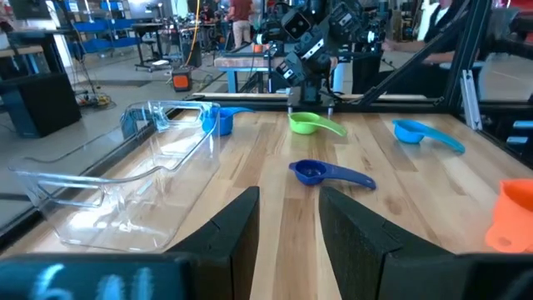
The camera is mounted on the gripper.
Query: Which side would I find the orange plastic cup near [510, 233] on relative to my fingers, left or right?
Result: That's right.
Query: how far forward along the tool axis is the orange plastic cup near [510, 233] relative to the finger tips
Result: Looks like 12.0 cm.
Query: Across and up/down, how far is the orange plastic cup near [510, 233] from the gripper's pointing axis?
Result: Move the gripper 22.3 cm to the right and 10.7 cm down.
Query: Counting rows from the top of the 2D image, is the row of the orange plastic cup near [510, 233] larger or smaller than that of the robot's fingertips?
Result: The row number is larger for the orange plastic cup near [510, 233].
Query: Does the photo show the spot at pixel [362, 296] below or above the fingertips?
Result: In the photo, the spot at pixel [362, 296] is below the fingertips.
